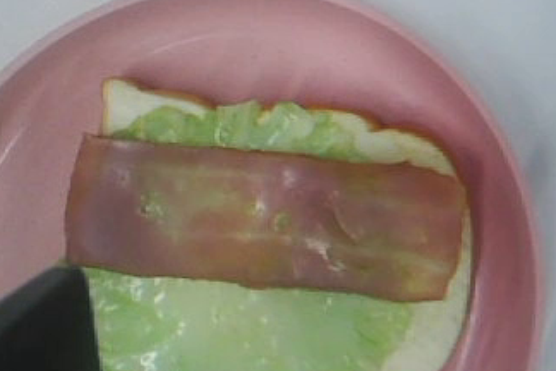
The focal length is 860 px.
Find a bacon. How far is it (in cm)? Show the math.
Position in the image: (247, 217)
Edges: (67, 201), (460, 237)
Size in the image = sqrt((460 - 67)^2 + (237 - 201)^2) = 395 px
Physical size ≈ 12.7 cm
Distance from the camera = focal length * physical size / size in the image = 860 * 12.7 / 395 = 27.7 cm
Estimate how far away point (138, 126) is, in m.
0.280
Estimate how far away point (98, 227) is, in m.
0.266
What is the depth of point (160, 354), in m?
0.278
